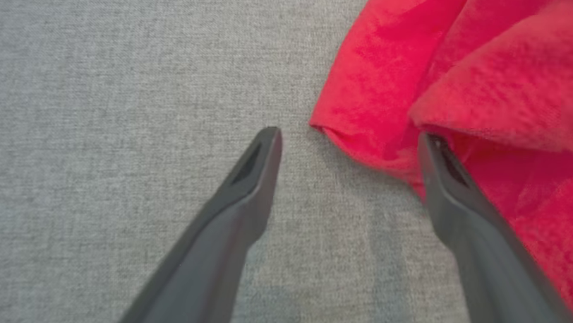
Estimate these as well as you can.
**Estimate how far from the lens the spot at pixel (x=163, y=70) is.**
5.9 in

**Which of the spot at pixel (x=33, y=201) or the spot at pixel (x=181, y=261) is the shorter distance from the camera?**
the spot at pixel (x=181, y=261)

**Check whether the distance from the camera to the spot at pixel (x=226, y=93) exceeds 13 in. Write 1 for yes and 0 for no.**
0

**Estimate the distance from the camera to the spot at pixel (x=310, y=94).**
5.7 in

